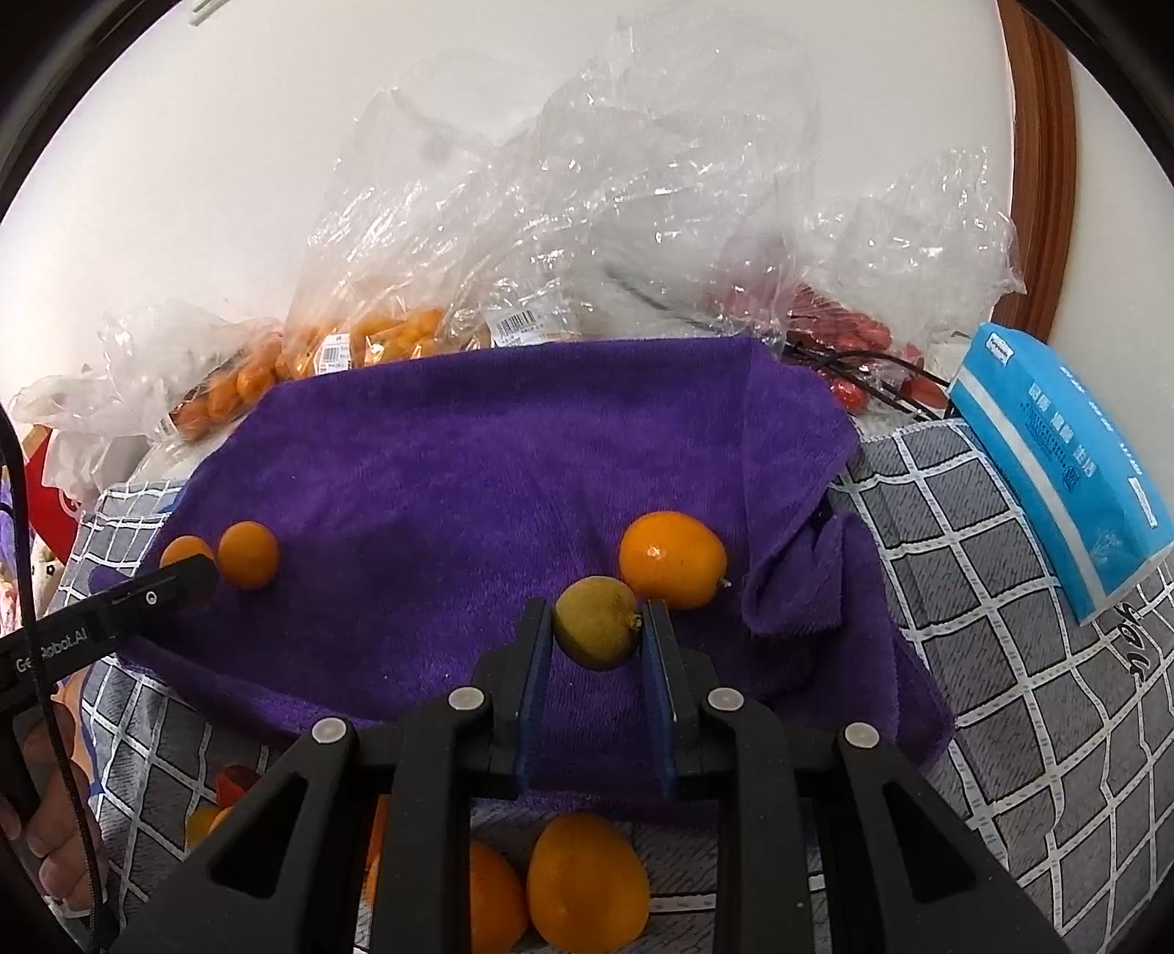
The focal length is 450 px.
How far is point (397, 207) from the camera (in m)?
0.257
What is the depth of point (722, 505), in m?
0.184
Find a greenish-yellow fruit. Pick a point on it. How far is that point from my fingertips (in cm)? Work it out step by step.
Where the fingertips would meet: at (599, 625), depth ≈ 12.9 cm
Greenish-yellow fruit: at (596, 621), depth ≈ 11.1 cm
Ahead = object depth - fingertip depth = 11.1 - 12.9 = -1.8 cm
Right of the fingertips ≈ -0.1 cm
Down from the fingertips ≈ -0.6 cm
Total distance = sqrt(ahead^2 + right^2 + down^2) = sqrt((-1.8)^2 + (-0.1)^2 + (-0.6)^2) = 1.9 cm
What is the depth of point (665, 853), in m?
0.098
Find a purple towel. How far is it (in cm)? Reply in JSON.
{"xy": [430, 494], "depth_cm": 21.0}
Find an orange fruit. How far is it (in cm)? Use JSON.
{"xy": [585, 879], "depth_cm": 7.8}
